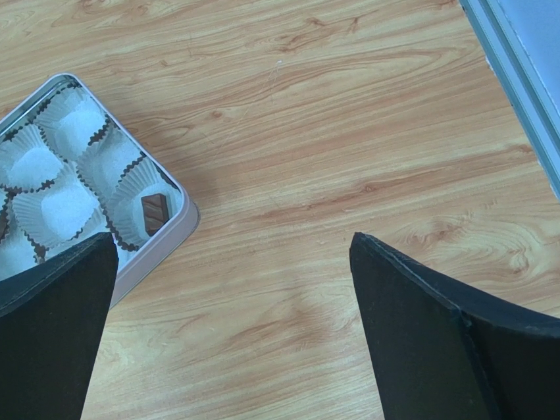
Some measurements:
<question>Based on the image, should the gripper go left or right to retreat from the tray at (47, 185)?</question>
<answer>right</answer>
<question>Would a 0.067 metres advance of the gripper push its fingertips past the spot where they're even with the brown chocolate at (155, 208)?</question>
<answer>no</answer>
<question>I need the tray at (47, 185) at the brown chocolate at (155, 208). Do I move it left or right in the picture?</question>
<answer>right</answer>
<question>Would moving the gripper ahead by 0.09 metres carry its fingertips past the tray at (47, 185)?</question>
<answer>no</answer>
